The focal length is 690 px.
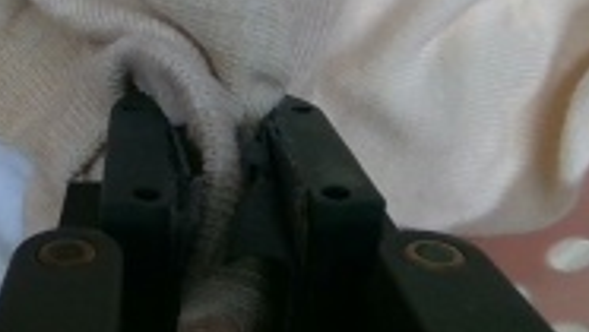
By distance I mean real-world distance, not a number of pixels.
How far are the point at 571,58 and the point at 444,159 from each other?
0.096ft

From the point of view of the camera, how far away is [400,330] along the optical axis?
72 millimetres

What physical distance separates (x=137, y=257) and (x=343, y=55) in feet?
0.180

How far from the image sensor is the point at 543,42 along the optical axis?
0.133 metres

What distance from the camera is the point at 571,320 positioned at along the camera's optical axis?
13.4 cm

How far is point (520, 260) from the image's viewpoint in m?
0.149

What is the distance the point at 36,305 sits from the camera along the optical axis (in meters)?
0.062

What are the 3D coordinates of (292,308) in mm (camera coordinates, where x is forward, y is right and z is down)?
(83, -1, 16)

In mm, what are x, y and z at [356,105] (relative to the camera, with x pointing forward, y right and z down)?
(122, 10, -10)

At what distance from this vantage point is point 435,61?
0.412 ft

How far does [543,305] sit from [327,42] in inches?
2.64

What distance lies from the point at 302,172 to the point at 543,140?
68mm

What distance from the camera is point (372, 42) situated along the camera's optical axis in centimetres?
12.2

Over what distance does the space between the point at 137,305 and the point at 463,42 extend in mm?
77

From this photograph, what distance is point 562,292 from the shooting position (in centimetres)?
14.0

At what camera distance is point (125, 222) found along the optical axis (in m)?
0.075

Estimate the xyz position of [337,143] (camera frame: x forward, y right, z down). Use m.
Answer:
(0.090, 0.005, -0.003)
